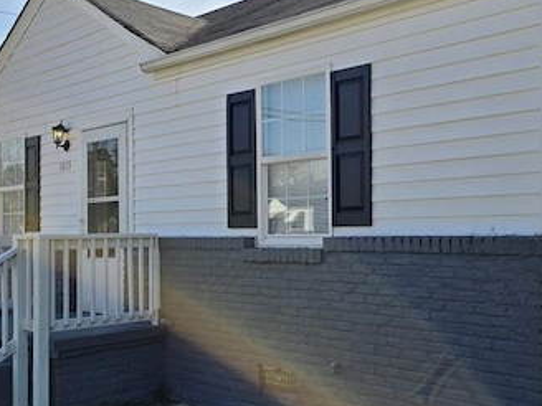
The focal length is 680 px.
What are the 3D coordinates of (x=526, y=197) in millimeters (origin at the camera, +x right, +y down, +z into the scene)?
(1578, -36, 4119)

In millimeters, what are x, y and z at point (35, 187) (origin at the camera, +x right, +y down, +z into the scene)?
(-3014, -196, 8915)

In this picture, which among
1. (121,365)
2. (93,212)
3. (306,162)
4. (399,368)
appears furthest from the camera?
(93,212)

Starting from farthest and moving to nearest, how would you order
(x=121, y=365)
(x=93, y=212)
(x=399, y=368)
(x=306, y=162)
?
(x=93, y=212) > (x=121, y=365) > (x=306, y=162) > (x=399, y=368)

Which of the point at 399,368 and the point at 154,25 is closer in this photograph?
the point at 399,368

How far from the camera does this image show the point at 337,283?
5.22 m

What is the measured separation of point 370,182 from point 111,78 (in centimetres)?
399

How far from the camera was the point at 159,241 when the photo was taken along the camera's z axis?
277 inches

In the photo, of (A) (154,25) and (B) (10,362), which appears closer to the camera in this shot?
(B) (10,362)

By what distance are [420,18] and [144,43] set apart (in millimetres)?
3443

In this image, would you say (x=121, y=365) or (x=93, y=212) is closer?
(x=121, y=365)

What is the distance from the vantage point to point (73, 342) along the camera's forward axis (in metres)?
6.17

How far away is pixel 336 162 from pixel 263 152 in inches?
34.6

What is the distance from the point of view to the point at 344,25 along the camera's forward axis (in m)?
5.25

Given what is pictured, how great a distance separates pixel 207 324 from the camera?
254 inches

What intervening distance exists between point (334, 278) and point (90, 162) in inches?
158

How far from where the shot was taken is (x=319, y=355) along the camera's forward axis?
5.35 m

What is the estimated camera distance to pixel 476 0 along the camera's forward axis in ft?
14.4

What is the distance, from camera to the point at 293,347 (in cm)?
559

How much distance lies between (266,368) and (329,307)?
966 mm

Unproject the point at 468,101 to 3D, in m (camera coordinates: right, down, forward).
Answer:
(1.30, -0.67, 4.42)

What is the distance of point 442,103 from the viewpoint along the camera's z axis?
4575mm

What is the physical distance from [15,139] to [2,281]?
12.2ft
